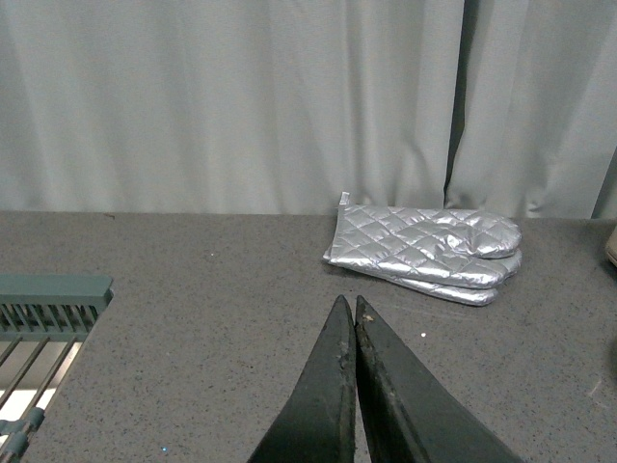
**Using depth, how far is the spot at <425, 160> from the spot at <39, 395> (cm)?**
56.6 cm.

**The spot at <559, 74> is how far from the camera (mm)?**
536 mm.

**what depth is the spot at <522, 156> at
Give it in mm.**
609 mm.

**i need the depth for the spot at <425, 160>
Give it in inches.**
23.1 in.

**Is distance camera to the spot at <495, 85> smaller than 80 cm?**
Yes.

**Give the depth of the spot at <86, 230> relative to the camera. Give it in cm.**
59.5 cm.

